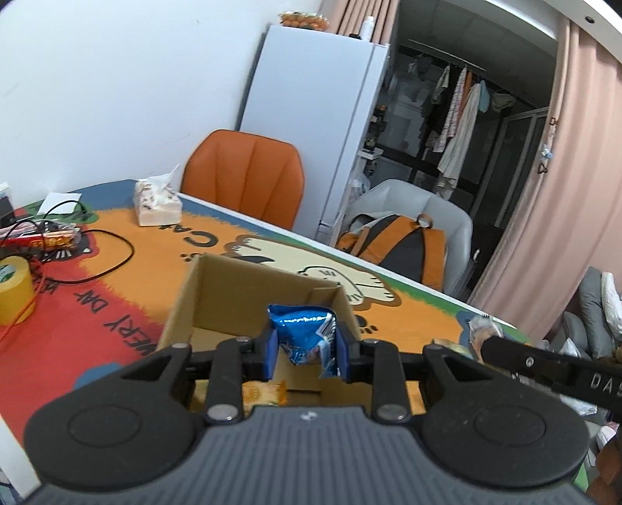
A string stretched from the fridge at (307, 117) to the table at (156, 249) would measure 0.912 meters.
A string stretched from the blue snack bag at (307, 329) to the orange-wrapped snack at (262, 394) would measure 0.139 meters.
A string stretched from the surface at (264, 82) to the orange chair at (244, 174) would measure 0.429 meters.
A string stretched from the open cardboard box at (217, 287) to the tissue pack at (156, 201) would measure 0.312 meters.
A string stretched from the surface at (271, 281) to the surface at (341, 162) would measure 0.969 meters.
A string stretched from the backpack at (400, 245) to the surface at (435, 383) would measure 0.856 meters.
